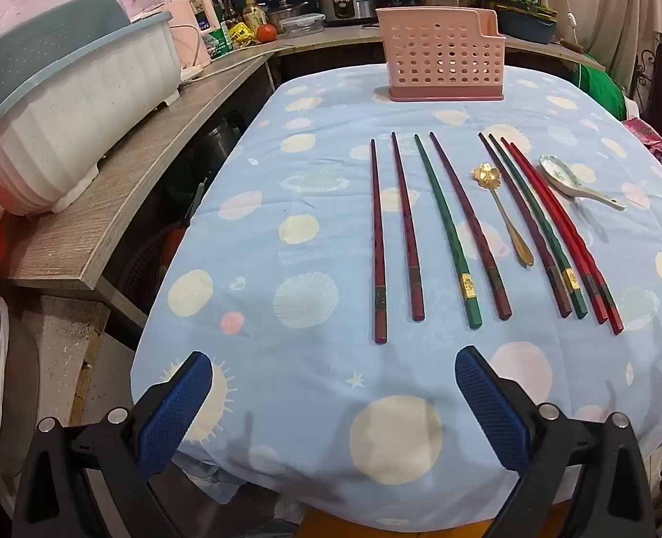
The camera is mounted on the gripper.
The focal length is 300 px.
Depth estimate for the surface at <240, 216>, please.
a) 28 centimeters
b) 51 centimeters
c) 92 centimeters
a
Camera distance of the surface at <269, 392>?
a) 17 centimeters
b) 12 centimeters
a
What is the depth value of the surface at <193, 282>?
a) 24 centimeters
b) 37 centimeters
a
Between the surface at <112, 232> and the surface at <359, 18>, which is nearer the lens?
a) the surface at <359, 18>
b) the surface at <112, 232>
b
